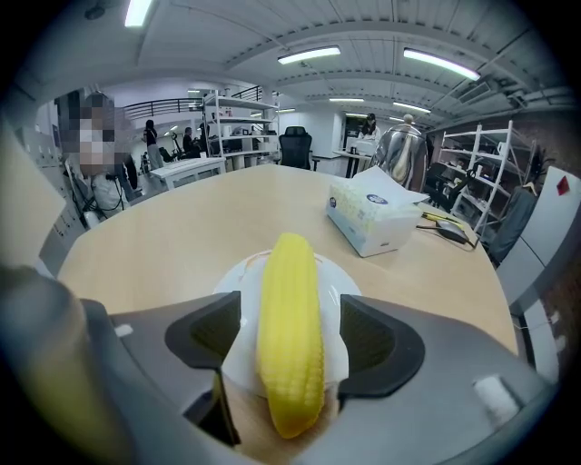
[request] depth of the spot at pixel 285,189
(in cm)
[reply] 41.5 cm
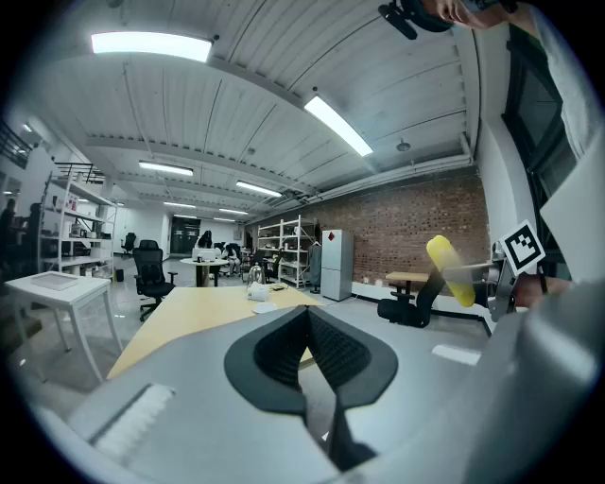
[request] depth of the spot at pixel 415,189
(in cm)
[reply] 222.8 cm
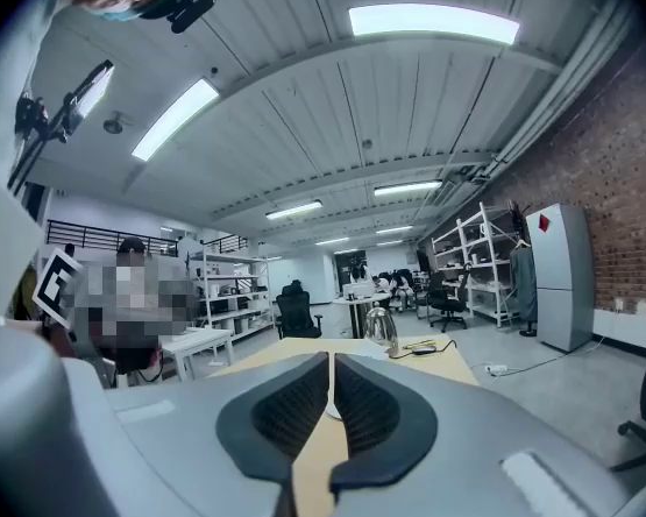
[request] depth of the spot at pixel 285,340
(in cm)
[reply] 107.7 cm
